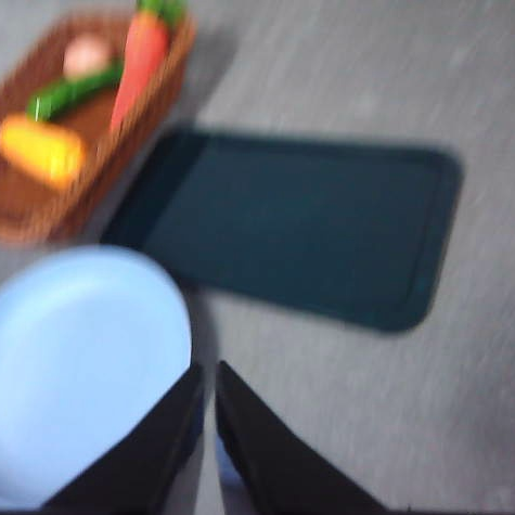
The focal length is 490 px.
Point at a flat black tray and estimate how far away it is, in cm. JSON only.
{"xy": [295, 222], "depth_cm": 38.0}
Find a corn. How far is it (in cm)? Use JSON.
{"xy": [41, 150], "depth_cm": 46.0}
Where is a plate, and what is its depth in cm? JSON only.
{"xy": [68, 358], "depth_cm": 38.7}
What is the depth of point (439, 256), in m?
0.327
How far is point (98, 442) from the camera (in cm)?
34.2
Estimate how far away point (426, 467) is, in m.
0.274
